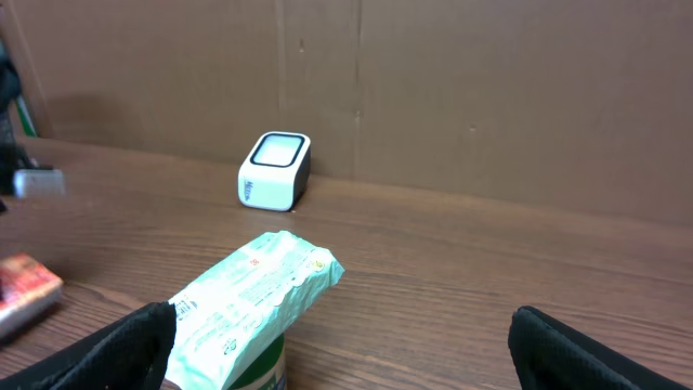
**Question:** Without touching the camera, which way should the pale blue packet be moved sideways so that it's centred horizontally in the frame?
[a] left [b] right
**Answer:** b

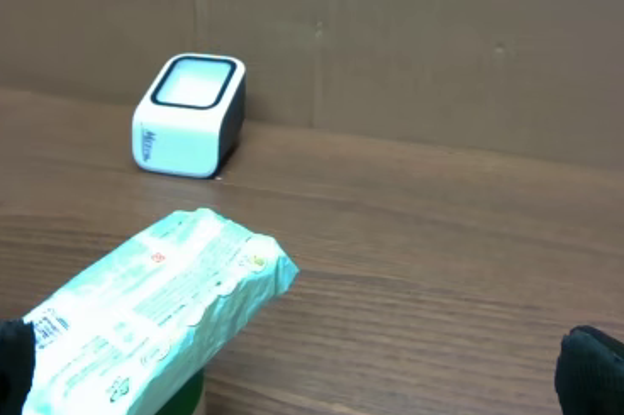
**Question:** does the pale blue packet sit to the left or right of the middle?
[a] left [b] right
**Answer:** a

